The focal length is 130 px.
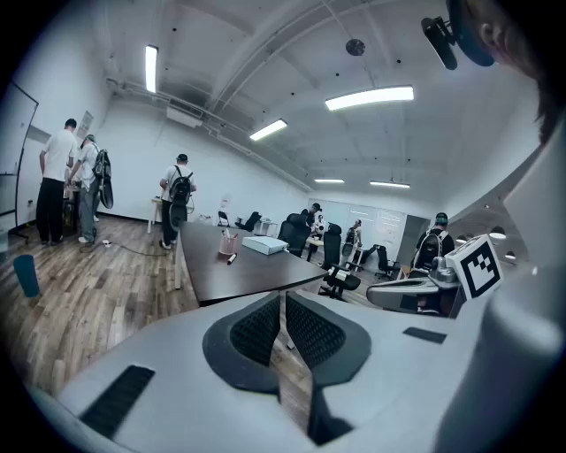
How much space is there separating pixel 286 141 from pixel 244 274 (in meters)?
5.069

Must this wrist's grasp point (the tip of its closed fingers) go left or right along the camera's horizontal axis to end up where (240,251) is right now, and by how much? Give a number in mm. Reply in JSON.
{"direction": "left", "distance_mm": 289}

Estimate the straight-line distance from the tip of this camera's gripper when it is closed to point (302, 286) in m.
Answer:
0.628

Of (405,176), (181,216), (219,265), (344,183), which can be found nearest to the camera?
(219,265)

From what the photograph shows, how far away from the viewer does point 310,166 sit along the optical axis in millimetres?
5946

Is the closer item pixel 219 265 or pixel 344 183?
pixel 219 265

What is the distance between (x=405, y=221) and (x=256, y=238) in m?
5.593

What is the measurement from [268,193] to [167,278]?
448.1cm

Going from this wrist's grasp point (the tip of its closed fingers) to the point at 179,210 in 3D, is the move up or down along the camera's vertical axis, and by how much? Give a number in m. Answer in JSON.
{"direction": "up", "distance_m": 0.312}

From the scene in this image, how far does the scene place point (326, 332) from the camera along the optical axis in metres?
0.060

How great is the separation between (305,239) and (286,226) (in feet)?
1.313

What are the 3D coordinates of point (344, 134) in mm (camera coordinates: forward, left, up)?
(3238, -1739, 2672)

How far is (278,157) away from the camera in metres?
4.797

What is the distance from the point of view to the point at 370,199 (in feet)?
16.349

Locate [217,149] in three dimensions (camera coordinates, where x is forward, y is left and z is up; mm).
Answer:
(3627, 2091, 2433)

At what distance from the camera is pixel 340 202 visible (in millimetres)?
5748

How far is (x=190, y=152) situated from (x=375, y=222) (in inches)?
268.23

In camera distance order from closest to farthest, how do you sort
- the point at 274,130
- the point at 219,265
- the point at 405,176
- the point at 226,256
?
the point at 219,265
the point at 226,256
the point at 274,130
the point at 405,176

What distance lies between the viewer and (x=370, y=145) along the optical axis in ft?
10.833

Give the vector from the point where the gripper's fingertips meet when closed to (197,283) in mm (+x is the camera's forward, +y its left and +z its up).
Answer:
(267, 294, -137)

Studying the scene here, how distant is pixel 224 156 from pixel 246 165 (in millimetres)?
844

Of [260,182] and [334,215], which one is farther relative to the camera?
[334,215]

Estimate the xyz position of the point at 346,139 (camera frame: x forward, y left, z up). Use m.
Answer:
(3.435, -1.875, 2.638)

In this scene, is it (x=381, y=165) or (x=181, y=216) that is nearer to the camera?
(x=181, y=216)

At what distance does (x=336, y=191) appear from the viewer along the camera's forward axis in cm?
592.5

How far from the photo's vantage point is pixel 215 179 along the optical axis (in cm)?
379.3

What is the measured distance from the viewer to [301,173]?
18.937 feet
